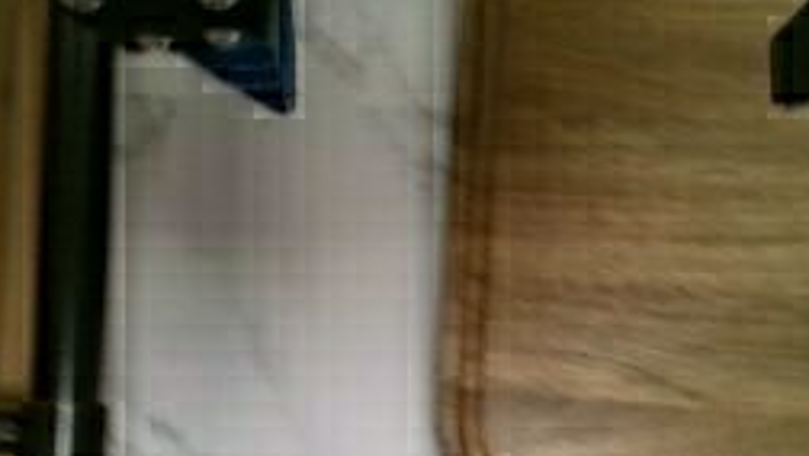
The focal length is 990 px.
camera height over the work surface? 14.7 inches.
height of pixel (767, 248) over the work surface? 0.6 inches.
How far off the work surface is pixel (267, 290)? 0.0 inches.
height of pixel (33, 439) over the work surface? 3.7 inches.
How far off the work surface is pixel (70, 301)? 3.5 inches.
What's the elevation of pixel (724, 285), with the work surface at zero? 0.6 inches.
